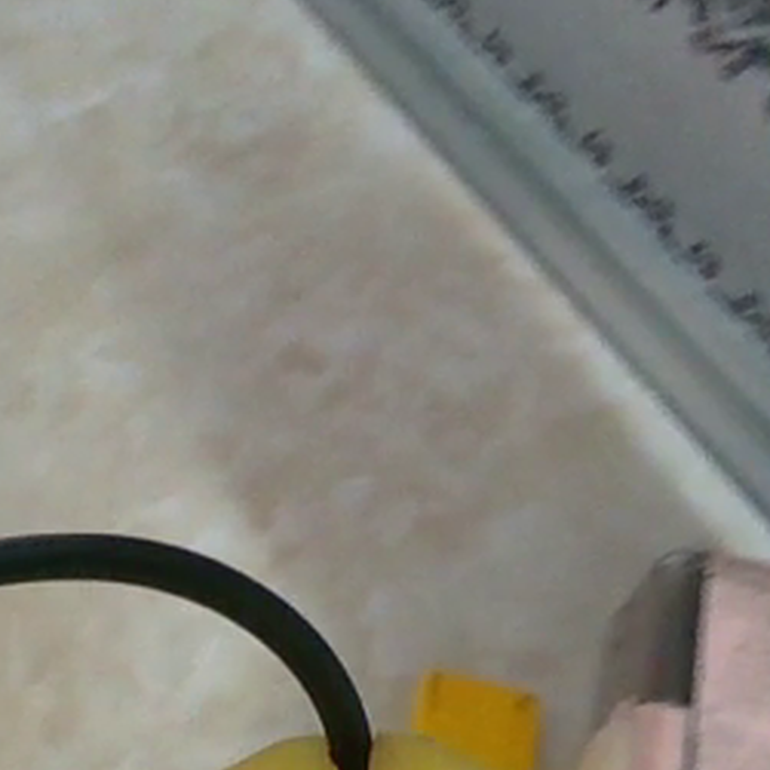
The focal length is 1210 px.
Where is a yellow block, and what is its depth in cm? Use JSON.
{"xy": [483, 719], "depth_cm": 29.2}
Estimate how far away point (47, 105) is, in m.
0.40
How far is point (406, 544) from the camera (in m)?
0.33
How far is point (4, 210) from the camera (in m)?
0.38
